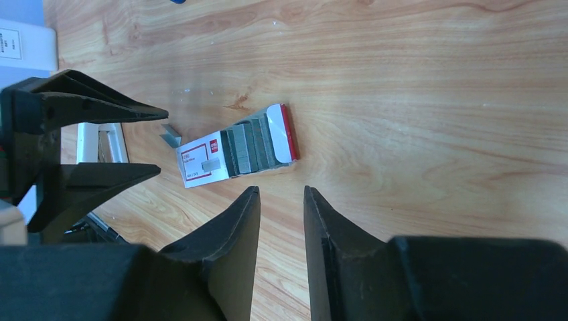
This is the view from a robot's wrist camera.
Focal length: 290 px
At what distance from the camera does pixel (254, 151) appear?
roughly 203 millimeters

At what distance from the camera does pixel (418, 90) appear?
roughly 137 millimeters

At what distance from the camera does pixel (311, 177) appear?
roughly 184 millimeters

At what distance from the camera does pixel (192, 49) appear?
roughly 254 millimeters

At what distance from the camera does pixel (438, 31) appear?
roughly 129 millimeters

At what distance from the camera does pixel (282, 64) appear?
roughly 190 millimeters

